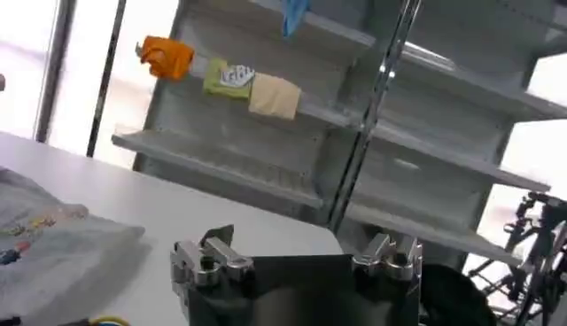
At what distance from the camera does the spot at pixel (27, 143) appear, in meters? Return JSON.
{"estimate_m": 0.621}
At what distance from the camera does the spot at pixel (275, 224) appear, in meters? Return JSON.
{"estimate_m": 0.645}
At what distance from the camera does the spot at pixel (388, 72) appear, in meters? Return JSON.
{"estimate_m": 1.063}
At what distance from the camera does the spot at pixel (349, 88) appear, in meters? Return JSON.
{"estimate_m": 1.473}
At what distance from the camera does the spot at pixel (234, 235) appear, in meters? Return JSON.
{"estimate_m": 0.525}
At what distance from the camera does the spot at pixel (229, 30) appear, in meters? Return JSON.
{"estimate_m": 1.486}
